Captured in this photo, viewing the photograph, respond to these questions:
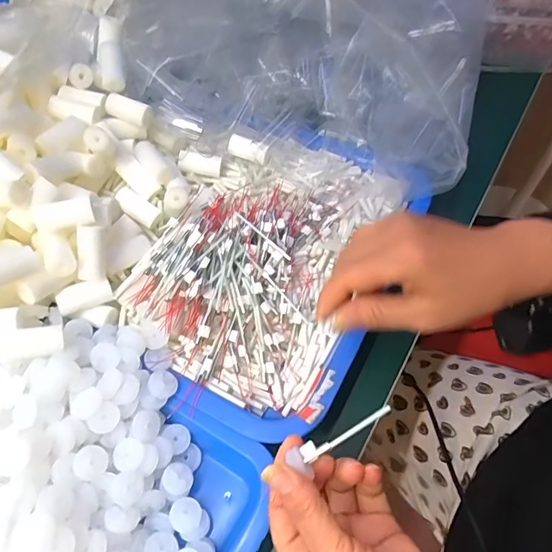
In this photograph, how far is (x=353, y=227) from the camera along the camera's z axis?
413 millimetres

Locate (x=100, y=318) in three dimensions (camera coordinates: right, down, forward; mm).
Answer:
(-139, 33, 355)

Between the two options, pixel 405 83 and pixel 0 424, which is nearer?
pixel 0 424

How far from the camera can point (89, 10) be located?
531 mm

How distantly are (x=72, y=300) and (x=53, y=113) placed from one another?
17.7 centimetres

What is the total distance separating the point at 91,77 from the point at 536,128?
122.1 centimetres

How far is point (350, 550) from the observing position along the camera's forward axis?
22.5cm

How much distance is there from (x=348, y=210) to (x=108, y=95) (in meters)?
0.246

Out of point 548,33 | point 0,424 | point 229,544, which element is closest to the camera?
point 0,424

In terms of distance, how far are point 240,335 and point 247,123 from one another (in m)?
0.248

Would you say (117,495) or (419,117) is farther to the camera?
(419,117)

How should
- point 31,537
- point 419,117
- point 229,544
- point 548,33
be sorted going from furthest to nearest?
1. point 548,33
2. point 419,117
3. point 229,544
4. point 31,537

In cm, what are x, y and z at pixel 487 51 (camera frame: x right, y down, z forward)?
(26.4, -28.1, 56.2)

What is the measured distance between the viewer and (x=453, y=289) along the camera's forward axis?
273mm

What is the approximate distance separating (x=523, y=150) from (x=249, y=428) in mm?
1289

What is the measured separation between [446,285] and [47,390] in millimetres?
261

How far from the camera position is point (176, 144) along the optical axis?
42.5 centimetres

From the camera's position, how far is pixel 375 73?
48.1 centimetres

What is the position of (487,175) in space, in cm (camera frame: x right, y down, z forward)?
(32.6, -15.4, 69.3)

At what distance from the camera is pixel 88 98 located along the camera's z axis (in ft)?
1.345

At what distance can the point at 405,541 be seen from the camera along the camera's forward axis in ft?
0.854

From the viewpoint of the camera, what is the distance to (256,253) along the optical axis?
37.5 cm
